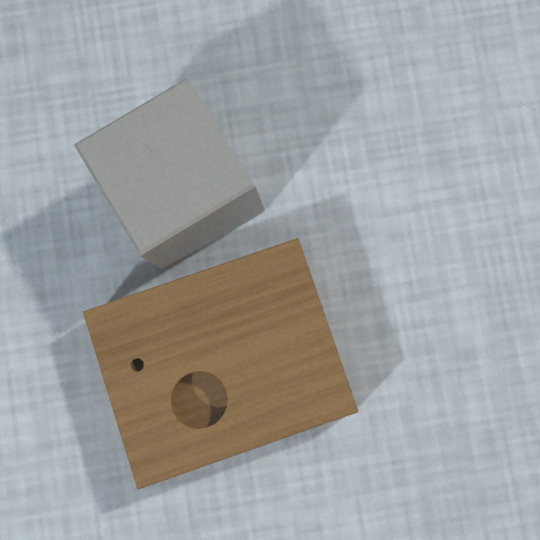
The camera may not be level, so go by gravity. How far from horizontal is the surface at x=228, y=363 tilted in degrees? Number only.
0
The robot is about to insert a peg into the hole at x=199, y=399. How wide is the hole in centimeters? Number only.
2.2
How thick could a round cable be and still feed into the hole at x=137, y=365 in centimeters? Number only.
0.5
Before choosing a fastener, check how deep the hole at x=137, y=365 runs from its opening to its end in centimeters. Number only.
0.9
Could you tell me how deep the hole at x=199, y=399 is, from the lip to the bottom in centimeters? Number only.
0.8
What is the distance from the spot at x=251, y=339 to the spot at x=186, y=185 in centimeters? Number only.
6.5
